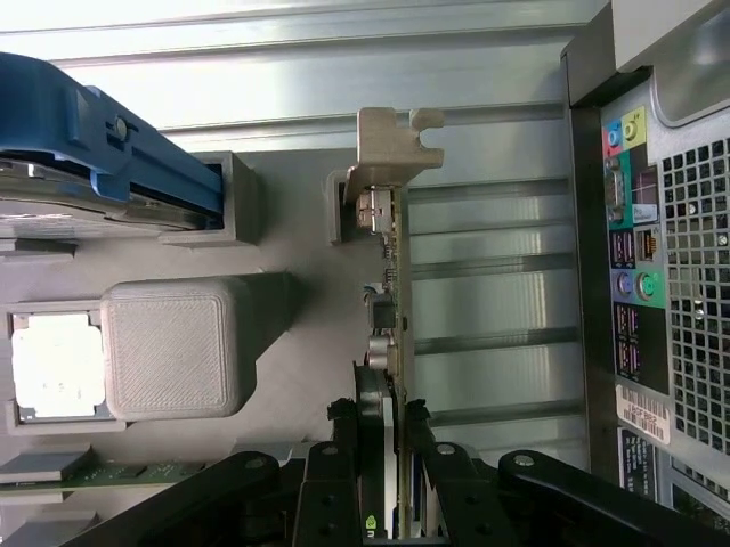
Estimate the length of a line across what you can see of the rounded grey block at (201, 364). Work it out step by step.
Actual span ≈ 2.8 cm
Edge pixels: (197, 278), (205, 417)
Apparent span = √((205 - 197)² + (417 - 278)²) = 139 px
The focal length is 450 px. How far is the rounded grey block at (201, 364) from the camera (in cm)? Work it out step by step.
Distance from the camera = focal length × actual span / apparent span = 450 × 2.8 / 139 = 9.1 cm
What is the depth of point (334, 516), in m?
0.078
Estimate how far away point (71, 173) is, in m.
0.093
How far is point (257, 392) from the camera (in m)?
0.232
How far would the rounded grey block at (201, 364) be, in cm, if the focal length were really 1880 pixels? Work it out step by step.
Distance from the camera = focal length × actual span / apparent span = 1880 × 2.8 / 139 = 37.9 cm
